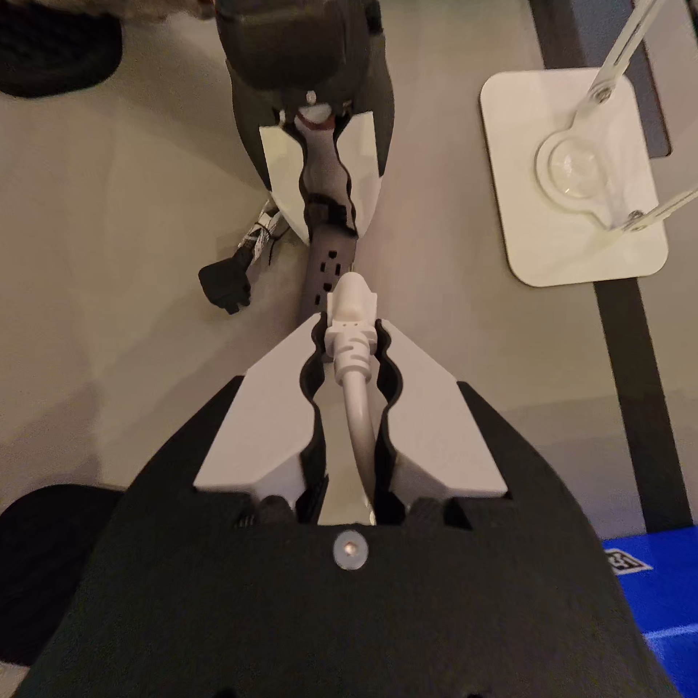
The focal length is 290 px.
Could you check which is nearer to the camera, the white moulded plug seen at (351,313) or the surface at (84,500)? Answer: white moulded plug seen at (351,313)
How far from the camera would you say the flat plug seen at (226,283) is (cm)? Number only. Answer: 22.7
what's the real distance the white moulded plug seen at (351,313) to the strip seen at (332,268)
In cm, please. Number only. Answer: 13.3
